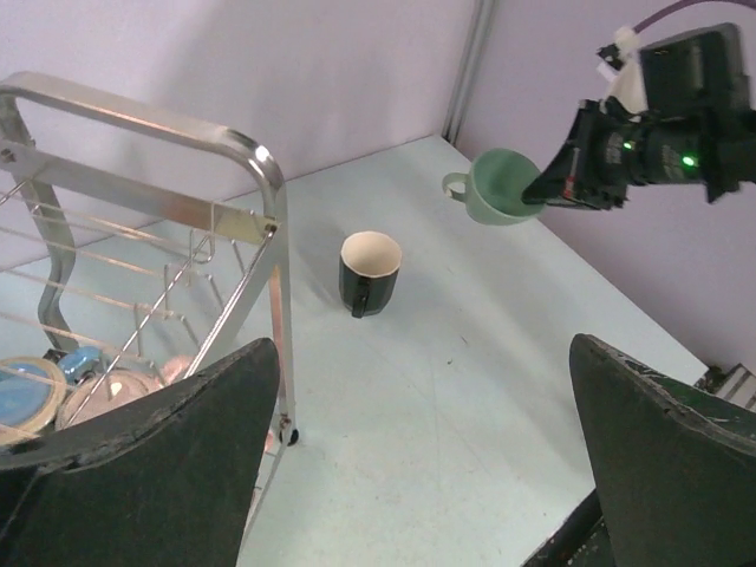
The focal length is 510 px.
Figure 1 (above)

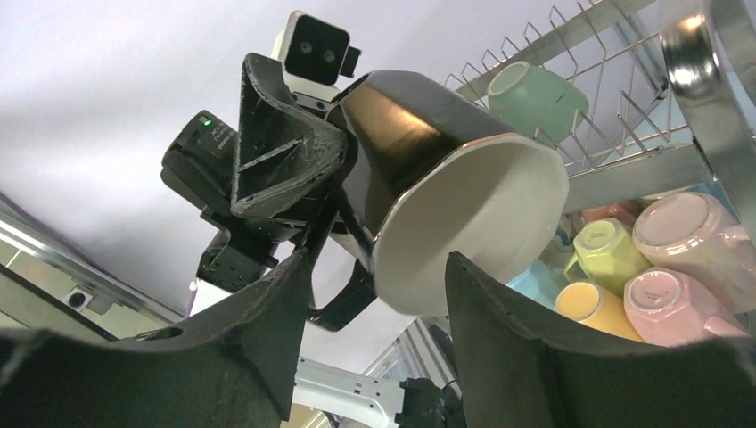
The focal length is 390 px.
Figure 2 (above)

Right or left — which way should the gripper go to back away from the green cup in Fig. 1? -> left
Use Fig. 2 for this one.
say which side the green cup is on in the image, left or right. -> right
